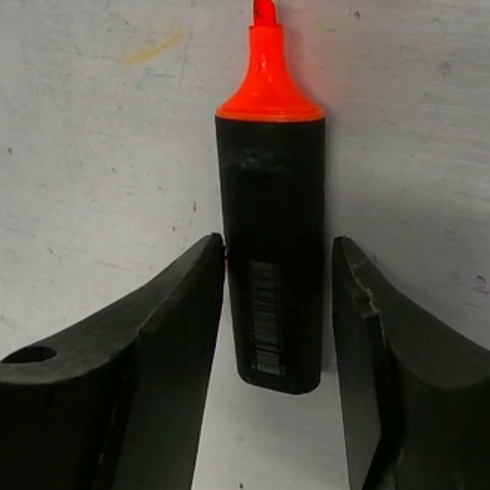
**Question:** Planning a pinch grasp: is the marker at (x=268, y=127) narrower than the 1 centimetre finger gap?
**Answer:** no

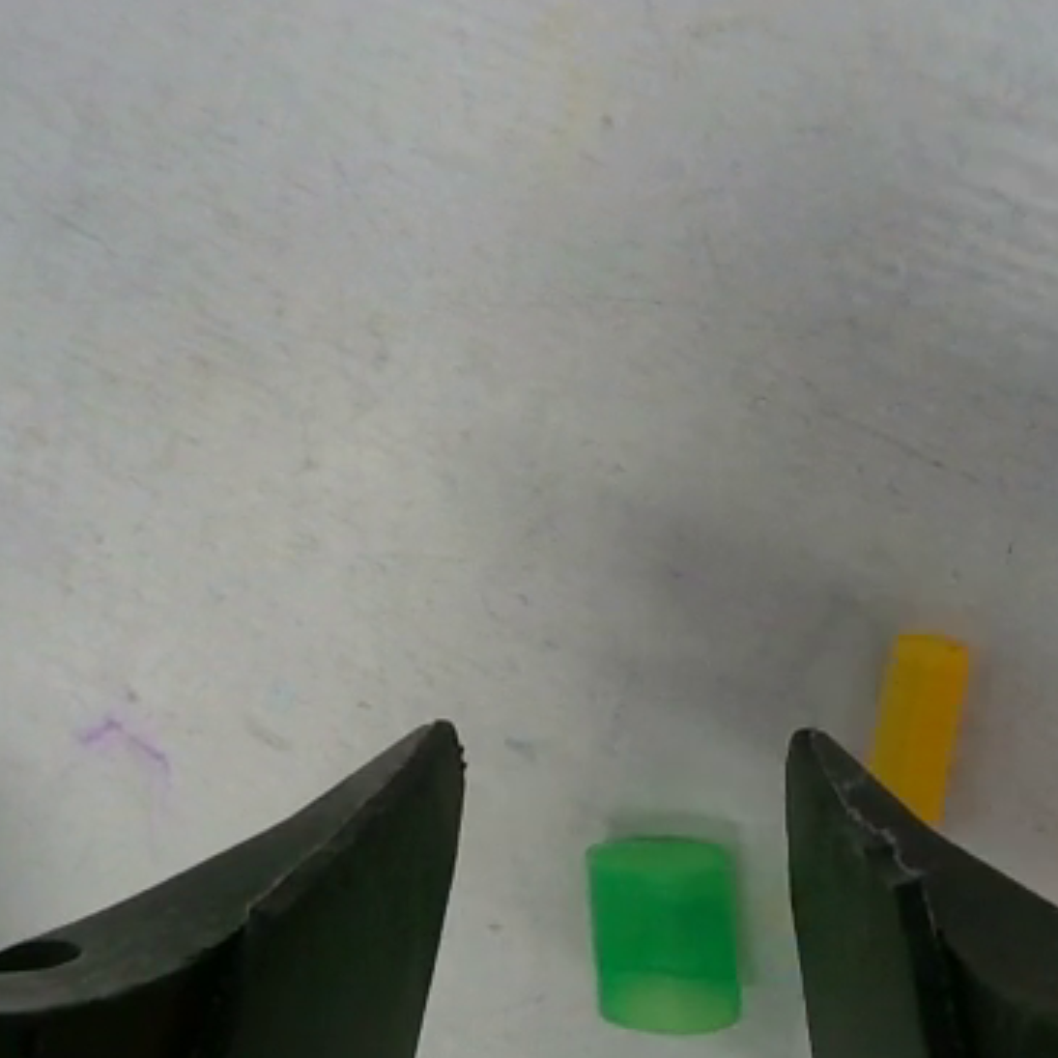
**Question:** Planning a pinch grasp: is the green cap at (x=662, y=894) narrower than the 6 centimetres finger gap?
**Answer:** yes

